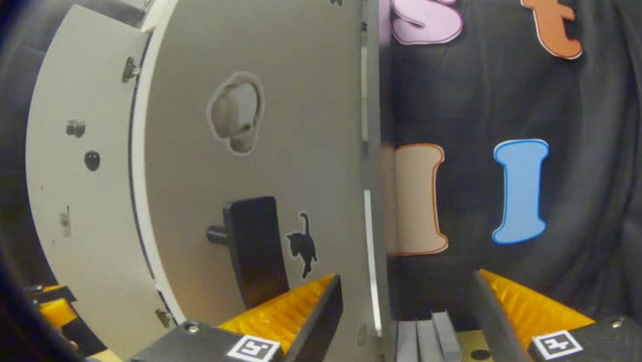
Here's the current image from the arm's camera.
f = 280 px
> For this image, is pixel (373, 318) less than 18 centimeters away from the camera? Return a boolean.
false
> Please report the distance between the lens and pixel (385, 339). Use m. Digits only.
0.350
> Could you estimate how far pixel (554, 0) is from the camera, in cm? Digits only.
44.6
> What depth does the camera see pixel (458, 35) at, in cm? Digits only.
57.4
